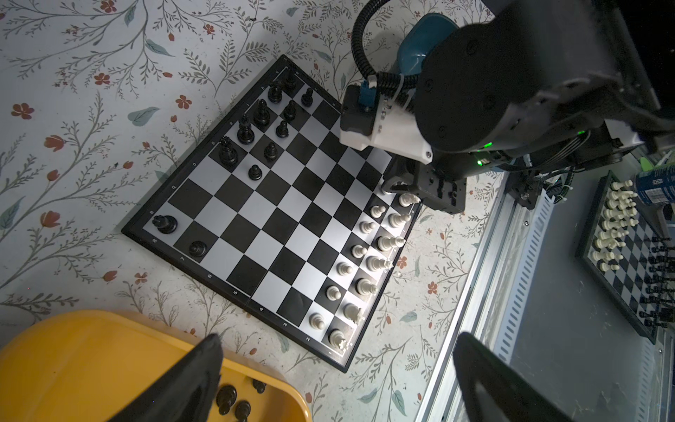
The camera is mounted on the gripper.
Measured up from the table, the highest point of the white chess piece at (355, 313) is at 4.3 centimetres.
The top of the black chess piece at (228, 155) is 4.5 centimetres above the table.
